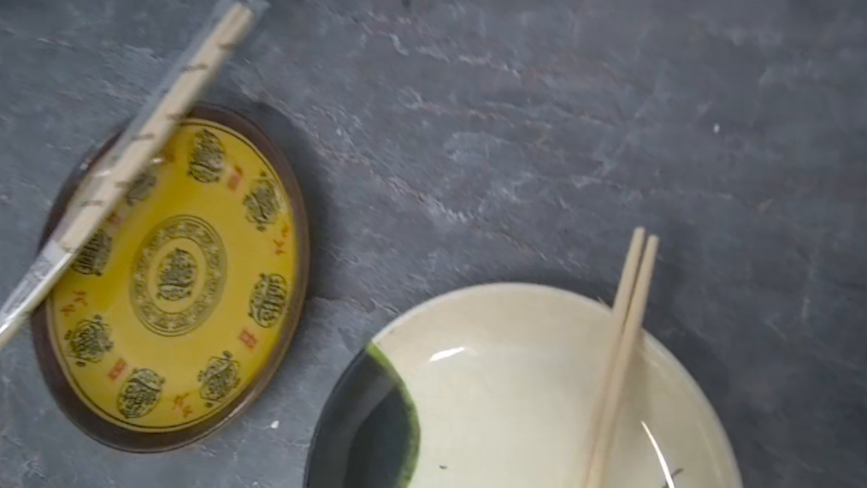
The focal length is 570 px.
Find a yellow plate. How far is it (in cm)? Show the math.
Location: (168, 316)
Edges: (85, 431), (289, 169)
Span in the image = sqrt((289 - 85)^2 + (431 - 169)^2) = 332 px
Actual span ≈ 14.4 cm
Distance = focal length * actual span / span in the image = 570 * 14.4 / 332 = 24.7 cm
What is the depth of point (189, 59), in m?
0.261
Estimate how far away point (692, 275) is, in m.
0.205
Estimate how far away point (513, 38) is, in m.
0.240
